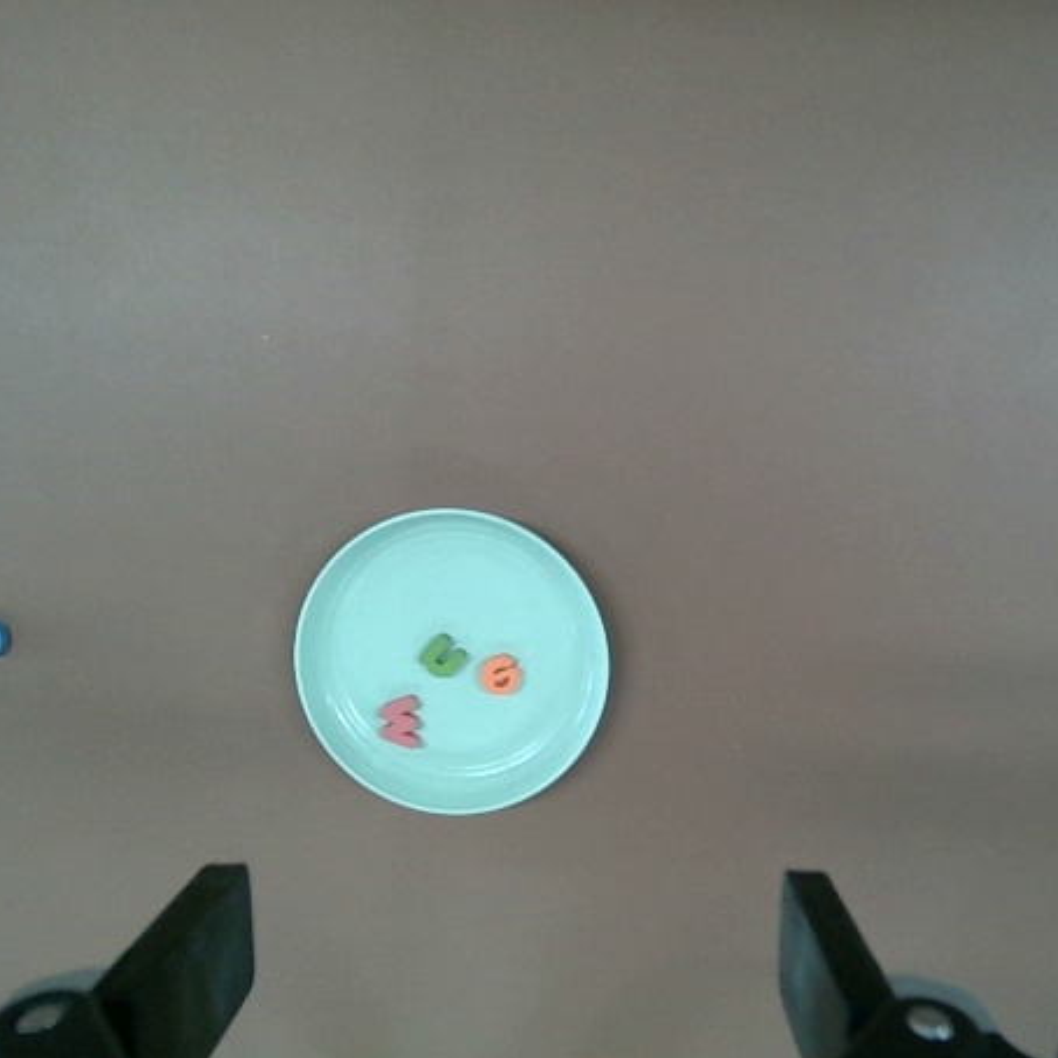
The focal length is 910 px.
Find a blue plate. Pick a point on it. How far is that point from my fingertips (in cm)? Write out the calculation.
Where the fingertips would meet: pixel (524, 891), depth: about 16.4 cm
Blue plate: pixel (476, 735), depth: about 59.6 cm
Ahead = object depth - fingertip depth = 59.6 - 16.4 = 43.2 cm
Right of the fingertips: about -6.0 cm
Down from the fingertips: about 5.4 cm
Total distance = sqrt(ahead^2 + right^2 + down^2) = sqrt(43.2^2 + (-6.0)^2 + 5.4^2) = 43.9 cm
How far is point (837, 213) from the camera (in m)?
0.54
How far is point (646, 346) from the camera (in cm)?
55.5
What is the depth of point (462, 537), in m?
0.57
